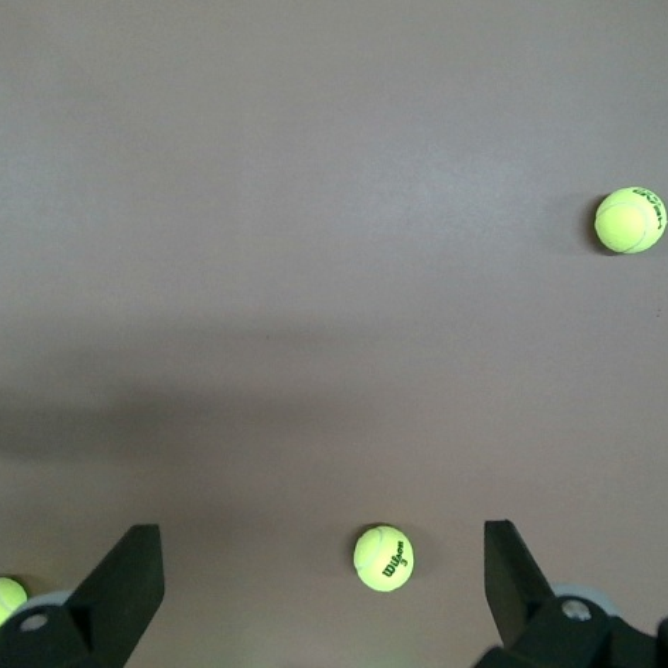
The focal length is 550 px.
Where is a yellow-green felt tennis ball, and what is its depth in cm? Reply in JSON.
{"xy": [382, 554], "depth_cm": 59.8}
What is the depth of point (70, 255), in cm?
60.4
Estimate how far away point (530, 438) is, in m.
0.626
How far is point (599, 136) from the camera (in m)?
0.576
